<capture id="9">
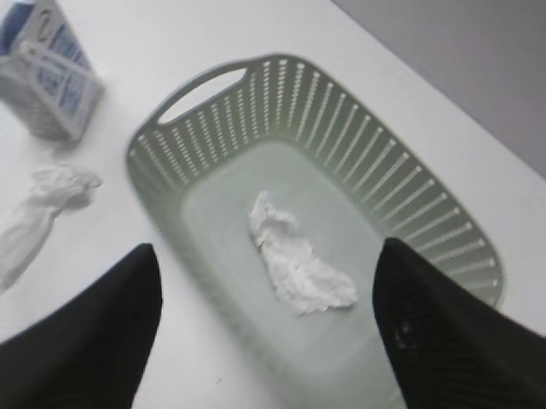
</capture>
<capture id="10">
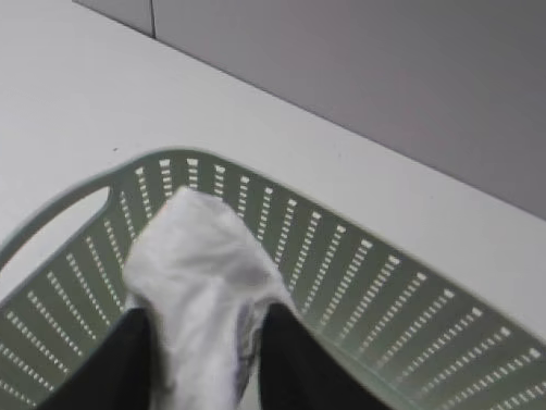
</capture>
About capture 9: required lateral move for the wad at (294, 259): right
